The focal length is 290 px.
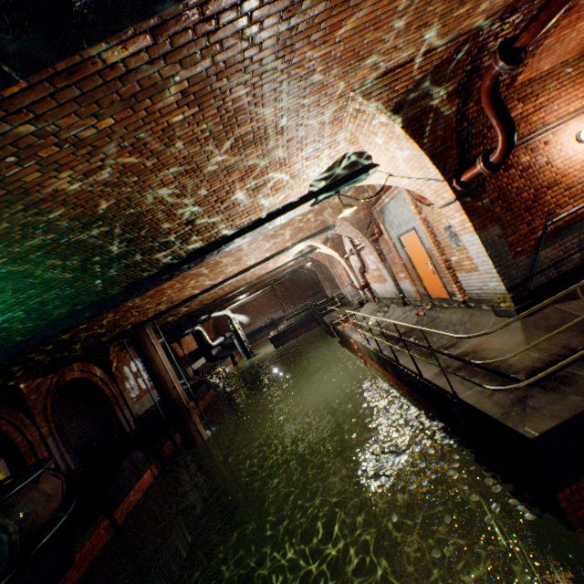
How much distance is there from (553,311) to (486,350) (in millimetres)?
1344

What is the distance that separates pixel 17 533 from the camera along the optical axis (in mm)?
4957

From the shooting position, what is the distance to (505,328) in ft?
18.7

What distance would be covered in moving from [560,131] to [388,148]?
150 inches

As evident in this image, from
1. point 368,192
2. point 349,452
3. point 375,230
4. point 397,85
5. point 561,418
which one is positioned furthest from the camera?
point 349,452

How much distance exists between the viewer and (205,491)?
14570mm

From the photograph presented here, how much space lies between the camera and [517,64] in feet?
12.0

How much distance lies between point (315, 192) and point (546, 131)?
4823mm

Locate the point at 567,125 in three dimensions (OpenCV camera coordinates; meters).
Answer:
(5.57, -3.37, 5.91)

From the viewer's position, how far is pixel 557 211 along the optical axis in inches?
231

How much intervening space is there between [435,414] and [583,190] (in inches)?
218

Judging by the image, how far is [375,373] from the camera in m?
10.7

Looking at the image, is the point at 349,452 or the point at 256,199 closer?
the point at 256,199

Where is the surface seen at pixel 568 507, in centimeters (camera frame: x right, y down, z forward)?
(334, 260, 352)

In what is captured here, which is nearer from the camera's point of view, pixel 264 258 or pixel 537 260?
pixel 537 260

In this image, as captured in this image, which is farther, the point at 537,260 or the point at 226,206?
the point at 537,260

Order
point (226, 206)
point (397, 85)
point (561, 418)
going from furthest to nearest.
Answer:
point (226, 206), point (397, 85), point (561, 418)

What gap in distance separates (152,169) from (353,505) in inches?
494

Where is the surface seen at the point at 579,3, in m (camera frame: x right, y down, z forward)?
(4.43, -4.44, 4.49)

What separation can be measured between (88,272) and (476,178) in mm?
7072

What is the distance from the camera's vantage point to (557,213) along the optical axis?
588 cm

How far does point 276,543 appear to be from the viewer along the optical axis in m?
10.9

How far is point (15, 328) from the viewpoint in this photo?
5.17m
